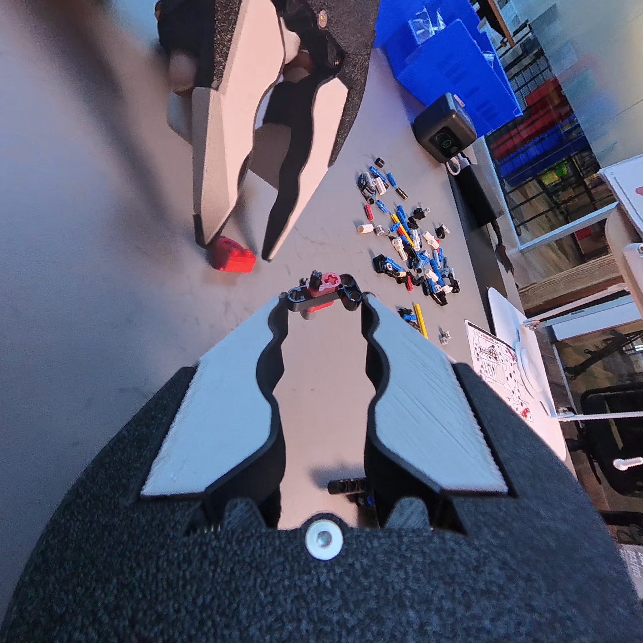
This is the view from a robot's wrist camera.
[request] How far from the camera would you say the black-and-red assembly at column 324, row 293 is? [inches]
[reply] 5.5 in.
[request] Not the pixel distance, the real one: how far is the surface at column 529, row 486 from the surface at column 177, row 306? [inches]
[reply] 6.0 in.
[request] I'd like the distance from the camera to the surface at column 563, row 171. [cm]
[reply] 421.4 cm.
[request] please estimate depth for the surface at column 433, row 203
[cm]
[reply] 44.1 cm.
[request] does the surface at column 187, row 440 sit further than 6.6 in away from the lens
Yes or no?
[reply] No.
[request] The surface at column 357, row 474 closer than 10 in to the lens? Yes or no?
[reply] Yes.
